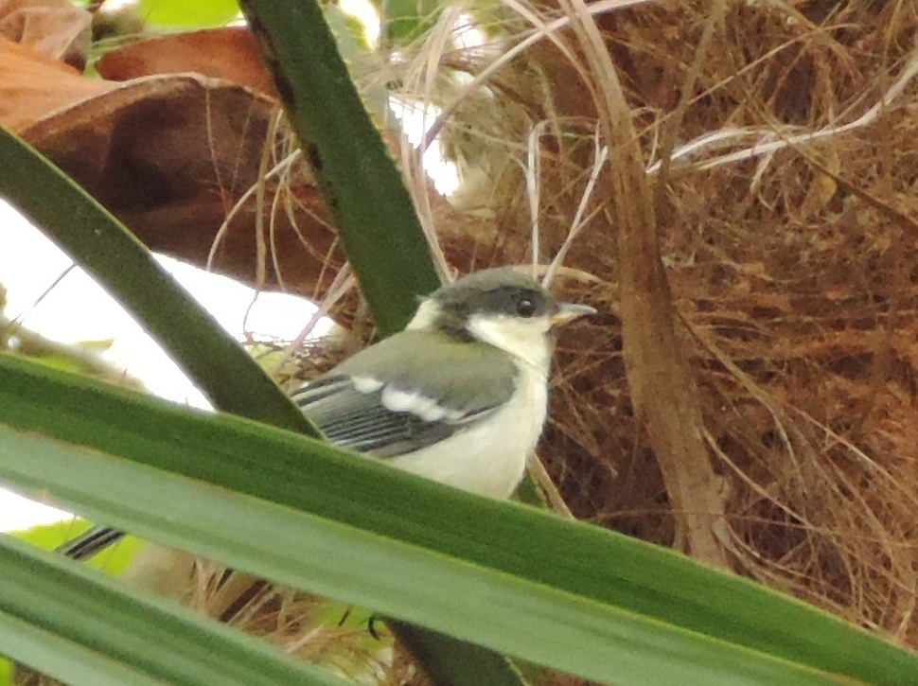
Check: the spot at (695, 233) nearer than 0.9 m to camera? Answer in JSON. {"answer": true}
Of the two, the bird and the spot at (355, 162), which is closest to the camera? Answer in JSON. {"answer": "spot at (355, 162)"}
How far away from the viewer does the spot at (550, 192) sit, in m? Answer in JSON. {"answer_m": 0.428}
distance the bird at (441, 388) and the spot at (695, 233)
Answer in m. Answer in JSON. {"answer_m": 0.071}
depth from camera for the spot at (872, 516)
Answer in m. Answer in JSON. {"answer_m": 0.390}
I need the actual distance from the spot at (355, 162) to the spot at (872, 516), not the on-screen one. Answer in m. Answer in JSON. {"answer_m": 0.142}
